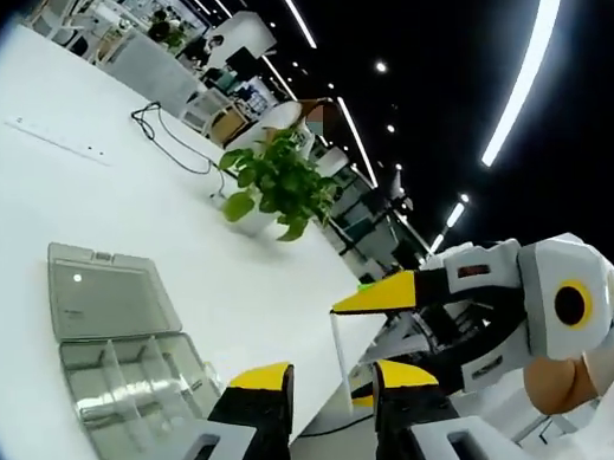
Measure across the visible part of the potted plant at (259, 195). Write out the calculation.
Actual size ≈ 27.4 cm
Opposite edges: (222, 211), (317, 173)
Apparent size = √((317 − 222)² + (211 − 173)²) = 102 px
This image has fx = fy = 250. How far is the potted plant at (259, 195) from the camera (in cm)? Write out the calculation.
Distance = focal length × actual size / apparent size = 250 × 27.4 / 102 = 67.2 cm
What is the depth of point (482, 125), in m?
2.441
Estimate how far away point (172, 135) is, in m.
0.685
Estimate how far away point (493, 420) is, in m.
1.448
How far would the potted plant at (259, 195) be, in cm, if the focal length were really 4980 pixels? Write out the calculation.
Distance = focal length × actual size / apparent size = 4980 × 27.4 / 102 = 1337.8 cm
